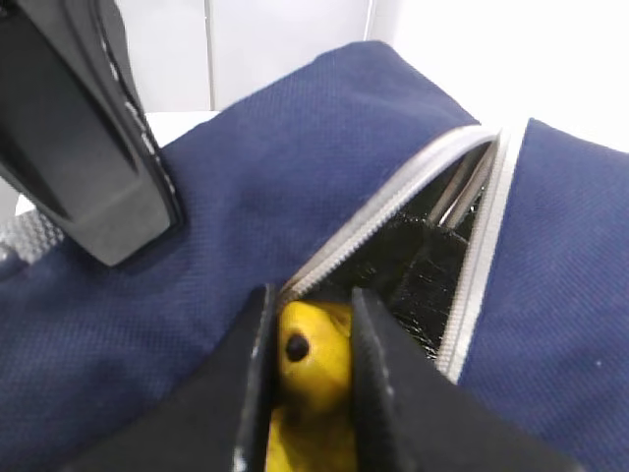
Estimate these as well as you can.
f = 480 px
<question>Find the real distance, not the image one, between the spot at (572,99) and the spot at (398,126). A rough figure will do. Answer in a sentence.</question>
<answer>From the spot at (572,99) to the spot at (398,126) it is 0.51 m.</answer>
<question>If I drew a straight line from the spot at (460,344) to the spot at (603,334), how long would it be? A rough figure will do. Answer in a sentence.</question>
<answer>The distance separating the spot at (460,344) and the spot at (603,334) is roughly 0.03 m.</answer>
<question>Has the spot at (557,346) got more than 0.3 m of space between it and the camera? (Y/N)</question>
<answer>N</answer>
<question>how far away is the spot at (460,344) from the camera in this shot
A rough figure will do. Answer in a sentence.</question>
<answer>The spot at (460,344) has a depth from the camera of 0.12 m.</answer>
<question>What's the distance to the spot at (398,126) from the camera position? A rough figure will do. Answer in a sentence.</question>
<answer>The distance from the camera to the spot at (398,126) comes out to 0.13 m.</answer>
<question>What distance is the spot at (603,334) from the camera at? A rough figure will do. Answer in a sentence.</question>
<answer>In this image, the depth of the spot at (603,334) is roughly 0.12 m.</answer>
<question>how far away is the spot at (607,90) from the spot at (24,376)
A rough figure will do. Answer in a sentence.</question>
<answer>As the crow flies, the spot at (24,376) to the spot at (607,90) is 0.57 m.</answer>
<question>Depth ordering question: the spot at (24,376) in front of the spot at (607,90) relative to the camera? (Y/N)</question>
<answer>Y</answer>
